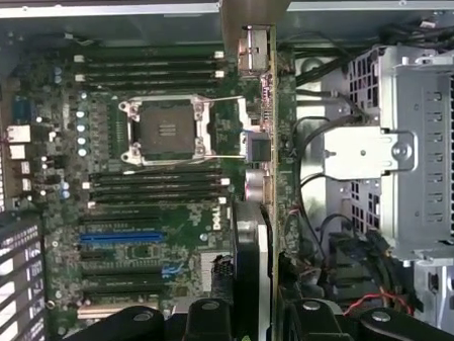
Q: If the metal bracket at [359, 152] slid sideways at a constant speed, which way, right or left, would get it out of the photo later?
A. left B. right
A: A
Q: What sign is the metal bracket's horizontal offset from centre if rightward counts as positive, positive or negative?
A. negative B. positive
A: B
